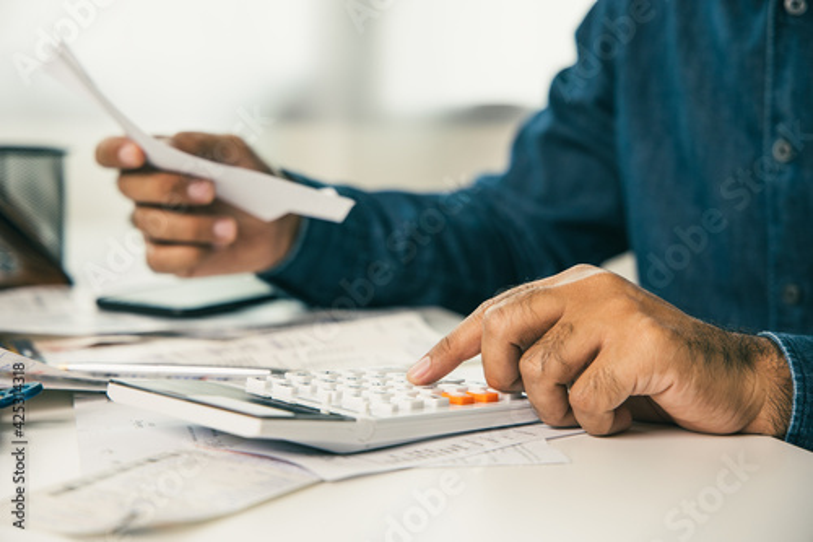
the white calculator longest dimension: 18.0 centimetres
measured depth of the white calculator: 55.8 centimetres
